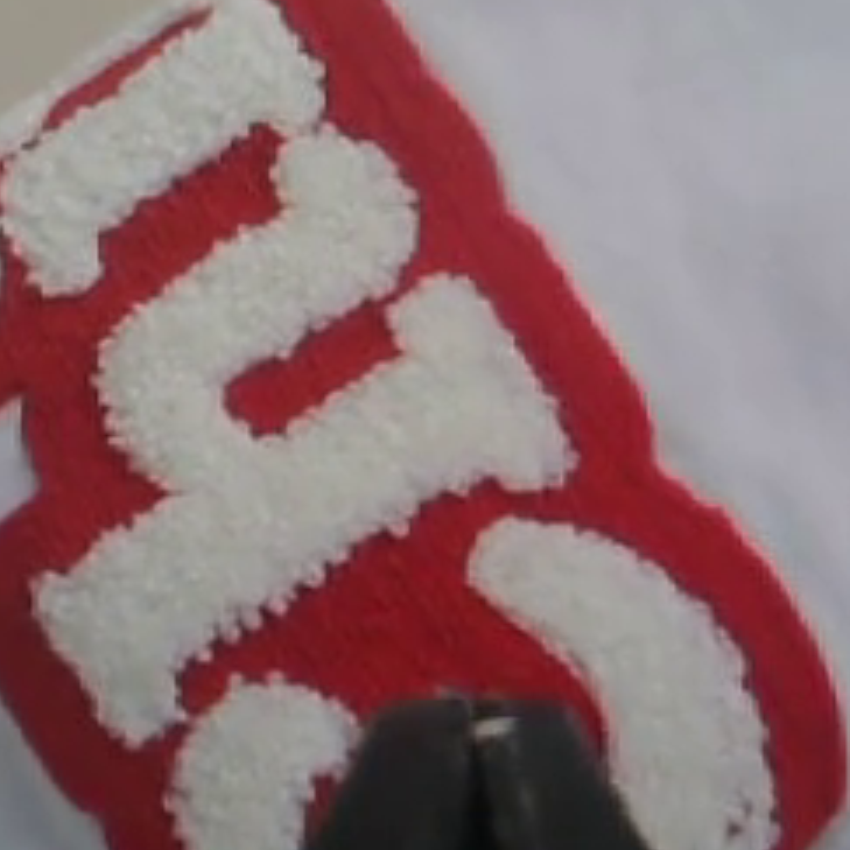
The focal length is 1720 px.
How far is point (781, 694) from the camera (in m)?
0.20
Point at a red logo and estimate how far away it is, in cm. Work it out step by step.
Pixel: (334, 414)
Endpoints: (34, 750), (622, 357)
Span in the image = √((622 - 34)² + (750 - 357)²) = 707 px
Real span ≈ 8.5 cm
Depth = focal length × real span / span in the image = 1720 × 8.5 / 707 = 20.7 cm
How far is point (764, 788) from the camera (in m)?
0.20
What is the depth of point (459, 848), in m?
0.10
